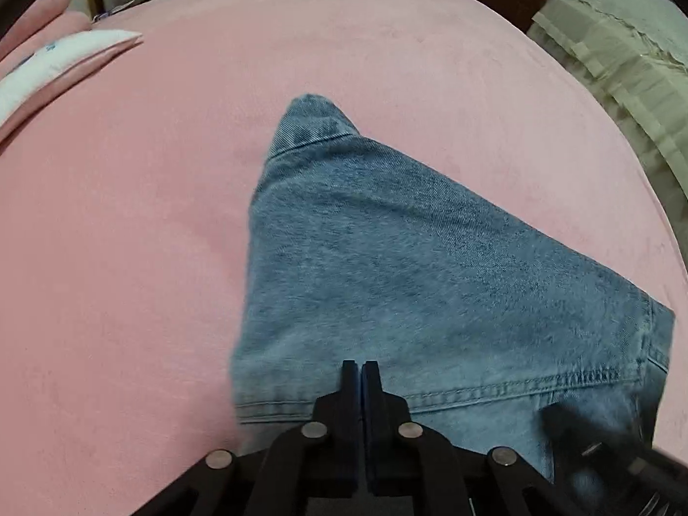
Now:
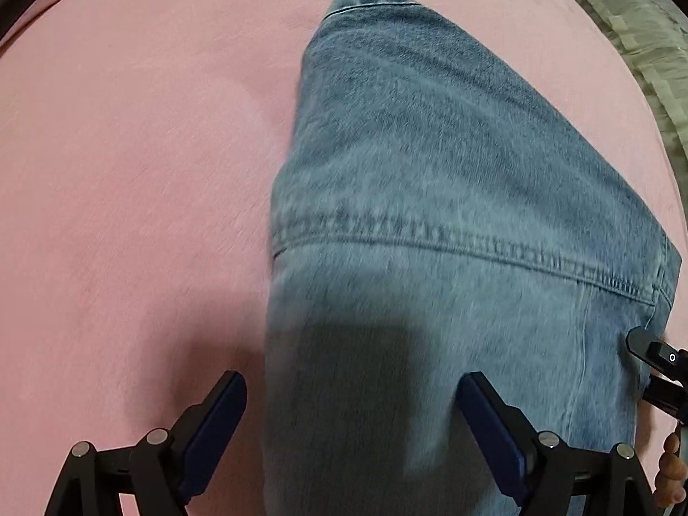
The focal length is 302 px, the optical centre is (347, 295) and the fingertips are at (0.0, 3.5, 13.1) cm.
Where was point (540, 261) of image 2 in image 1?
[480, 395]
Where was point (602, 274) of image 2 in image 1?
[565, 376]
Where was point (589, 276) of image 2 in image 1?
[545, 386]
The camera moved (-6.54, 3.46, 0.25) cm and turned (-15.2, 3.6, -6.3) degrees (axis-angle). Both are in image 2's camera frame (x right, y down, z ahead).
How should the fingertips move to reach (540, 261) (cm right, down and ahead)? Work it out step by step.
In image 1: (480, 395)
Lens distortion: too large to triangulate
Depth ≈ 14.4 cm
Right of the camera ≈ 10.9 cm
Down from the camera ≈ -1.9 cm
From the fingertips = (right, down, depth) - fingertips = (10.9, -1.9, 14.4) - (0.0, 3.5, 13.1) = (10.9, -5.4, 1.3) cm
Is that point where the fingertips would close? no
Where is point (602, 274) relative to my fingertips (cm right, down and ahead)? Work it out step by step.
In image 1: (565, 376)
Lens distortion: too large to triangulate
Depth ≈ 15.0 cm
Right of the camera ≈ 17.4 cm
Down from the camera ≈ -1.5 cm
From the fingertips = (right, down, depth) - fingertips = (17.4, -1.5, 15.0) - (0.0, 3.5, 13.1) = (17.4, -5.0, 1.9) cm
Is that point where the fingertips would close? no
